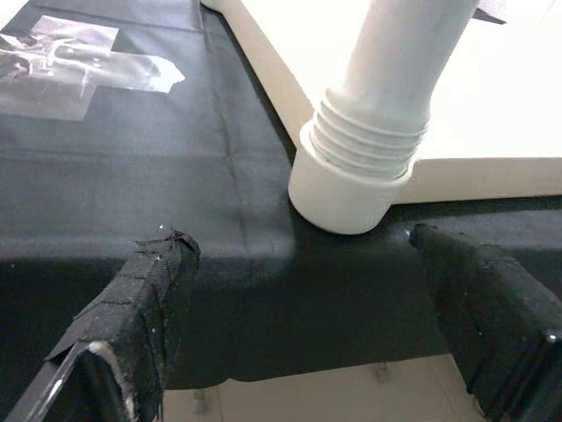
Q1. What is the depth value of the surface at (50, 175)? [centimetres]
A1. 17.2 centimeters

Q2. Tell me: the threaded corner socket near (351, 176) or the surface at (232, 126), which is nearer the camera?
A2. the threaded corner socket near (351, 176)

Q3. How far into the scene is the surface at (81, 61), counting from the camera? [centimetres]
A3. 25.5 centimeters

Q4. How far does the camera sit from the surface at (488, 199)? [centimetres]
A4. 23.8 centimeters

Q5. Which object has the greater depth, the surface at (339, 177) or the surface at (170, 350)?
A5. the surface at (339, 177)

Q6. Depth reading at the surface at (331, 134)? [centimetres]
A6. 15.3 centimeters

